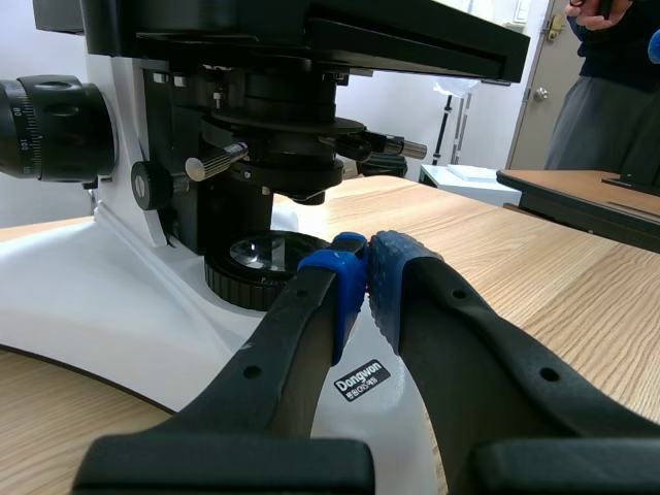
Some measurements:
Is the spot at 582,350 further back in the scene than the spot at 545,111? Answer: No
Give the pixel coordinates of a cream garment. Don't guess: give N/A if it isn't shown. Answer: N/A
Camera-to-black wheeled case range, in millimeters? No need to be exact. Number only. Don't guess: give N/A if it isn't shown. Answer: N/A
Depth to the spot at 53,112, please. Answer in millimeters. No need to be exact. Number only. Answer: 192
